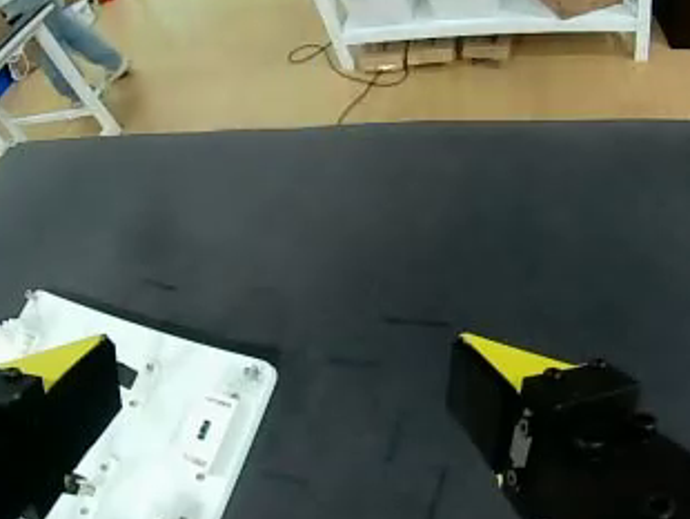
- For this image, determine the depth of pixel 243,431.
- Around 27.6 cm
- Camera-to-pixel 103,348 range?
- Around 9.9 cm
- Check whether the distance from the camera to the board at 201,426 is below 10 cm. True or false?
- False
